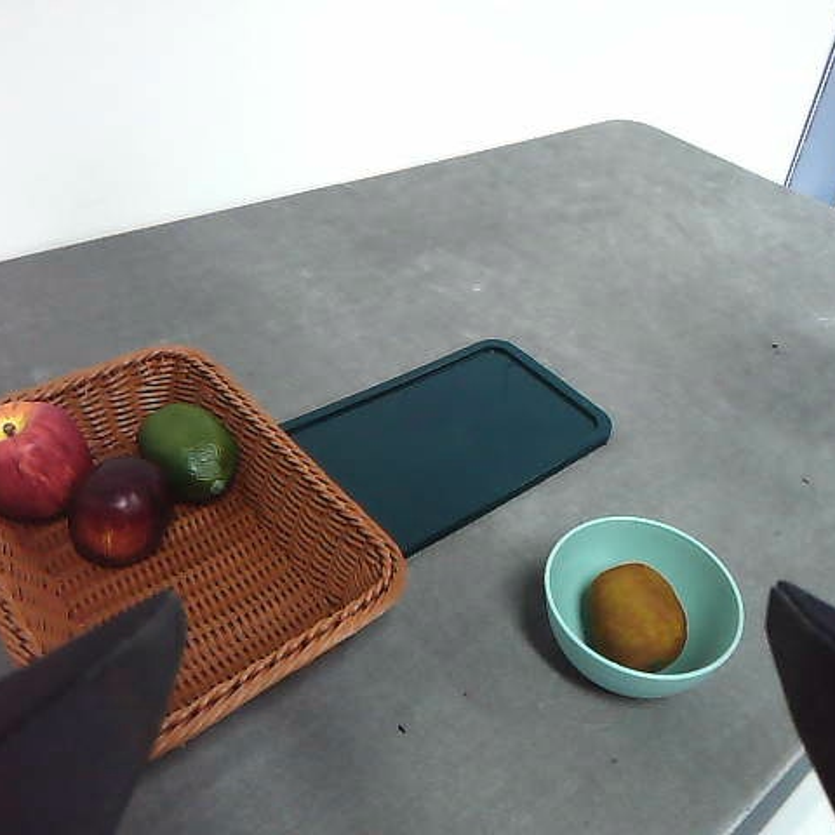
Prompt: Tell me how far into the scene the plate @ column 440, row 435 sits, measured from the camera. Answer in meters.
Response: 0.644 m

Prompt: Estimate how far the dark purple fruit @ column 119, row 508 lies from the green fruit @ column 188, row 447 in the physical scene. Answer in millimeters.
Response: 63 mm

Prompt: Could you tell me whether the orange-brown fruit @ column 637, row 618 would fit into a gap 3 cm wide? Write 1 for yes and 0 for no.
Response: 0

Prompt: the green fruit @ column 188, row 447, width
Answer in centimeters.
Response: 5.0 cm

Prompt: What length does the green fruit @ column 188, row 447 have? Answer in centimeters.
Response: 7.6 cm

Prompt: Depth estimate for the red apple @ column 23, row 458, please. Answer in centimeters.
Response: 48.6 cm

